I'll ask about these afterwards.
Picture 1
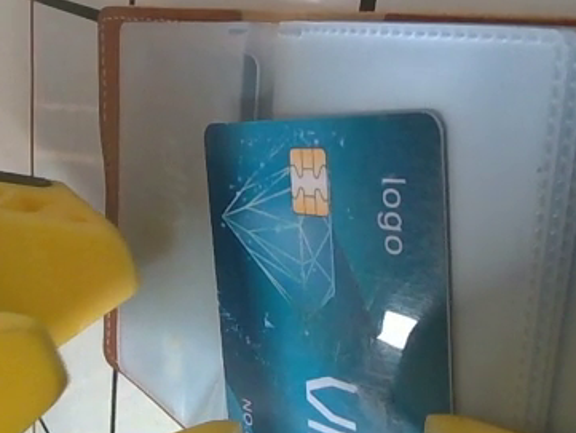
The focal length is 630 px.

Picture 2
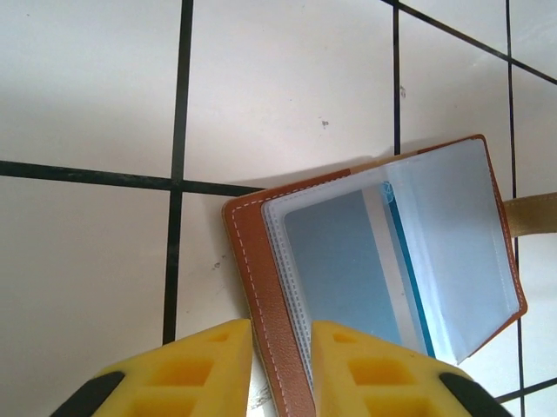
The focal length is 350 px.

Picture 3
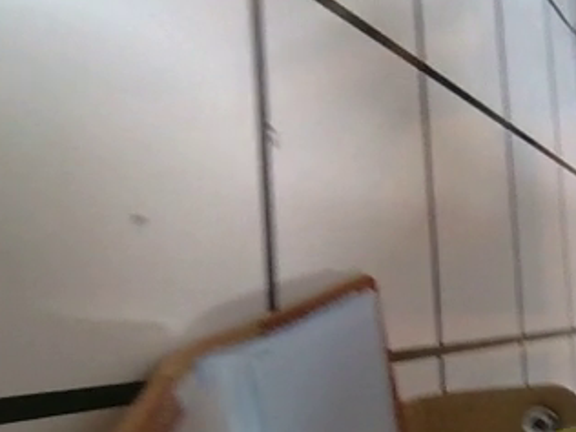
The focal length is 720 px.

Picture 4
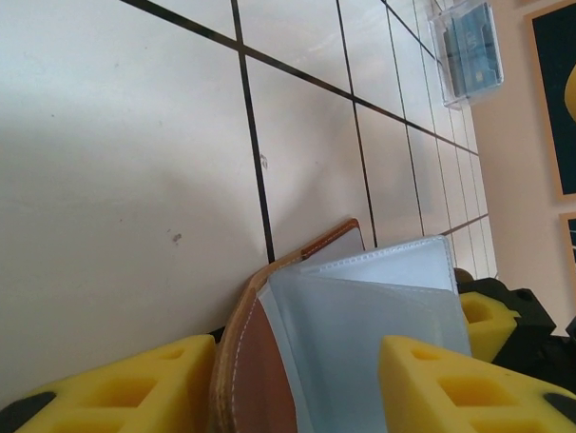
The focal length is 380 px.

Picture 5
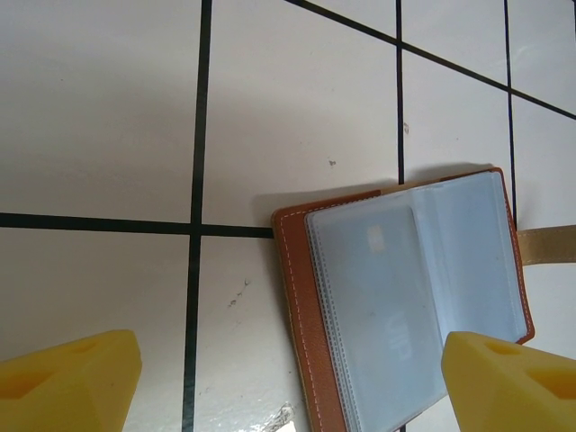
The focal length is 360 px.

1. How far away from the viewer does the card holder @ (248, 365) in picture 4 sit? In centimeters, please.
10.2
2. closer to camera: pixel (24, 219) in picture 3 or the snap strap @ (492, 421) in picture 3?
pixel (24, 219) in picture 3
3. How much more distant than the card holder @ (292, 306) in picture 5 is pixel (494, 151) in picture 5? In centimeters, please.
8.4
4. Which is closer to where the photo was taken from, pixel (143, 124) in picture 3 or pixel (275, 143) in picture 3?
pixel (143, 124) in picture 3
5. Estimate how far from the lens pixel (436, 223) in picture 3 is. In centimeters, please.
25.6
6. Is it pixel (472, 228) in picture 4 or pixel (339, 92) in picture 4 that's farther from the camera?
pixel (472, 228) in picture 4
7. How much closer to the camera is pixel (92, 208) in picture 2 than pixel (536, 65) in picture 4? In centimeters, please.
53.0
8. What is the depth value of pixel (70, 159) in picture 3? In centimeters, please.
12.2
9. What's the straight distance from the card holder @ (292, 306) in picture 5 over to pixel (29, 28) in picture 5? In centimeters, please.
12.0
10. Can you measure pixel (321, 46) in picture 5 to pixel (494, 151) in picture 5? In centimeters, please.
13.1
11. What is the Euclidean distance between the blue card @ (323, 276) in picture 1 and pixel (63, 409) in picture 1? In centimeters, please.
22.4
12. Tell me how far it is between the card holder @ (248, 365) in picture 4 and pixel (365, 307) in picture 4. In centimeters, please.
3.8
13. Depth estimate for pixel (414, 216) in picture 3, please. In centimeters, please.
23.9
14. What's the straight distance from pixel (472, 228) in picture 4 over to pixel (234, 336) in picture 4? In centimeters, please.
46.2
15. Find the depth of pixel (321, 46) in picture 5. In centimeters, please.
15.6
